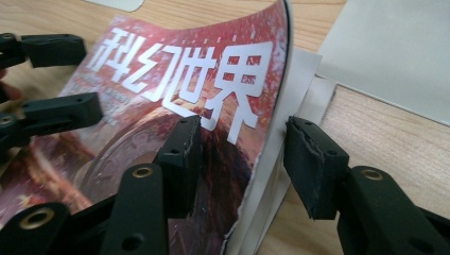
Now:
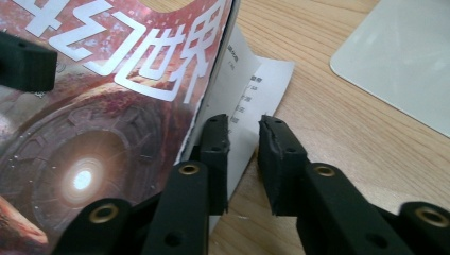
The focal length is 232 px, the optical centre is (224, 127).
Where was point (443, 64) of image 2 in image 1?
[426, 43]
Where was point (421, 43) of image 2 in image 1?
[402, 24]
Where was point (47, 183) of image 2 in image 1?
hidden
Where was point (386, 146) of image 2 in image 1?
[375, 139]
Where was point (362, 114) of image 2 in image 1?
[348, 112]
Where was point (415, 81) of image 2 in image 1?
[398, 68]
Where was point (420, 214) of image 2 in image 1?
on the gripper
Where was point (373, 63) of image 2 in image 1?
[354, 57]
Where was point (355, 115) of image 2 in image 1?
[341, 114]
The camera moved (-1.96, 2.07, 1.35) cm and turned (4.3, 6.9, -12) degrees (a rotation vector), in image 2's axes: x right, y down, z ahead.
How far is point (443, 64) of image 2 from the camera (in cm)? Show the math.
Match in image 1: (426, 43)
Lens distortion: small
Corrected for the turn = (426, 43) rotated by (-4.3, -6.9, 12) degrees = (388, 105)
Parallax in x = 388 − 443 = -55 px
Pixels from centre = 388 − 224 = 164 px
Depth = (focal length × move right − pixels from centre × move ahead) / parallax = (232 × (-1.96) − 164 × 1.35) / (-55) = (-454.72 − 221.4) / (-55) = -676.12 / (-55) = 12.3 cm
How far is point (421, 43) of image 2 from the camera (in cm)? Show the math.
Match in image 1: (402, 24)
Lens distortion: small
Corrected for the turn = (402, 24) rotated by (-4.3, -6.9, 12) degrees = (371, 83)
Parallax in x = 371 − 421 = -50 px
Pixels from centre = 371 − 224 = 147 px
Depth = (focal length × move right − pixels from centre × move ahead) / parallax = (232 × (-1.96) − 147 × 1.35) / (-50) = (-454.72 − 198.45) / (-50) = -653.17 / (-50) = 13.1 cm
